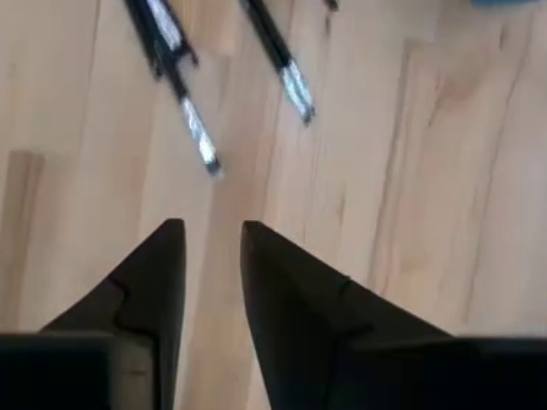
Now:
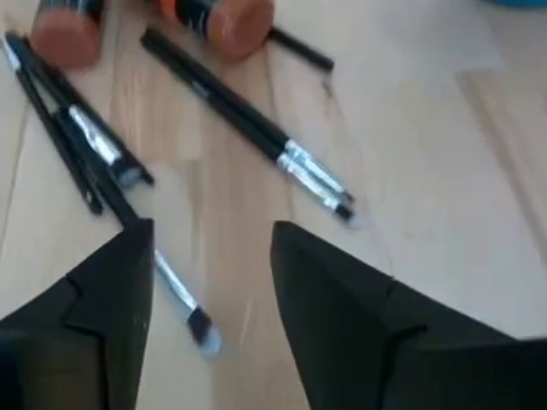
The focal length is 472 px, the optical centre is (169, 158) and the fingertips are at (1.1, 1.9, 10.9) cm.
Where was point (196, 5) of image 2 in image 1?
out of view
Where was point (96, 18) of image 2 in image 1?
out of view
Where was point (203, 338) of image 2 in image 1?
[214, 172]
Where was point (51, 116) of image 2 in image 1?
out of view
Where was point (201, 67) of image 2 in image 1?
out of view
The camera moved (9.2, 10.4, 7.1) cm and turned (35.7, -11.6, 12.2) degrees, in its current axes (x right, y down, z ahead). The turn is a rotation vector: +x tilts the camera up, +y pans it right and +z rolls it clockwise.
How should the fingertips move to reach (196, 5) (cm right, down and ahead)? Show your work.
Match in image 1: out of view, so can't triangulate
Depth by eye ≈ 21.8 cm
Right of the camera = (x − centre x) × depth ÷ focal length = (196 − 169) × 21.8 ÷ 472 = 1.2 cm
Down from the camera = (y − centre y) × depth ÷ focal length = (5 − 158) × 21.8 ÷ 472 = -7.1 cm
From the fingertips = (right, down, depth) − fingertips = (1.2, -7.1, 21.8) − (1.1, 1.9, 10.9) = (0.1, -9.0, 10.9) cm
Between the fingers? no
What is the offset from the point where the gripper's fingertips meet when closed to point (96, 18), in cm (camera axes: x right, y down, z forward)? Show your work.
Match in image 1: out of view, so can't triangulate
Depth by eye ≈ 24.1 cm
Right of the camera = (x − centre x) × depth ÷ focal length = (96 − 169) × 24.1 ÷ 472 = -3.7 cm
Down from the camera = (y − centre y) × depth ÷ focal length = (18 − 158) × 24.1 ÷ 472 = -7.1 cm
From the fingertips = (right, down, depth) − fingertips = (-3.7, -7.1, 24.1) − (1.1, 1.9, 10.9) = (-4.8, -9.0, 13.2) cm
Between the fingers? no
